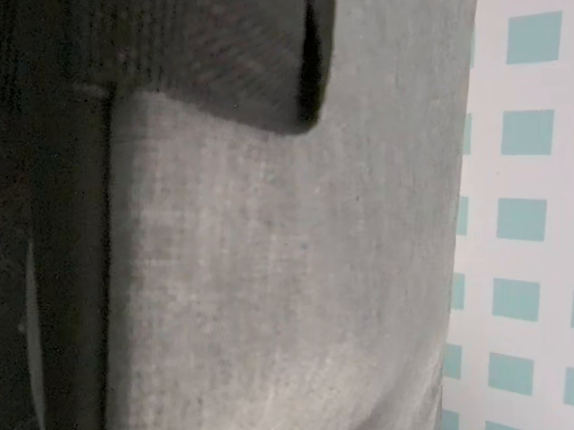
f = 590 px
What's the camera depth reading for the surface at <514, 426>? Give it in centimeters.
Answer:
55.9
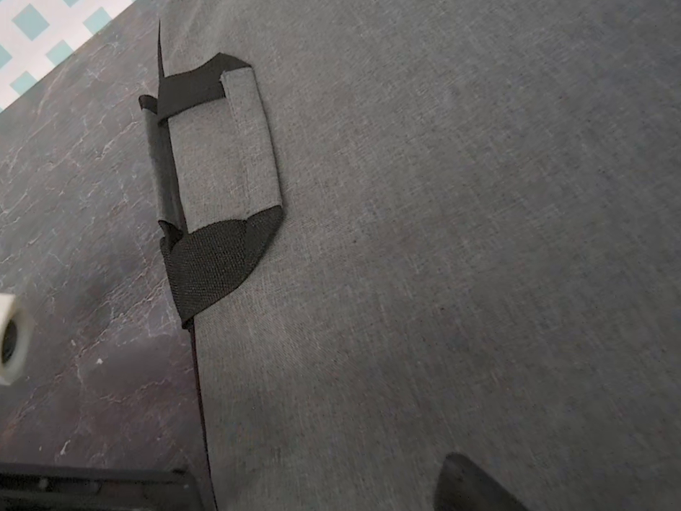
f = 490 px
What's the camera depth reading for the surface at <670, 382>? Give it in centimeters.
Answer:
15.4
